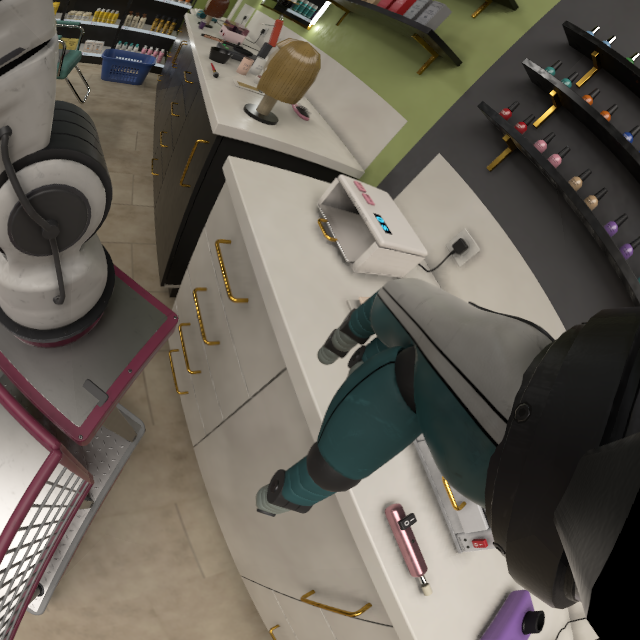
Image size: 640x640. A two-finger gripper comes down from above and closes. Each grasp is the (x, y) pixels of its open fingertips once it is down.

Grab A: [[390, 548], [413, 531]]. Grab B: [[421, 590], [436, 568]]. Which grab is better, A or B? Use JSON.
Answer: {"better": "A", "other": "finger_hits_object"}

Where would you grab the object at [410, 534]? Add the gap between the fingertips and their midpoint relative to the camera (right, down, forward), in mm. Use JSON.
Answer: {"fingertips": [[389, 555], [416, 534]], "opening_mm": 64, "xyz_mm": [122, 329, 371]}

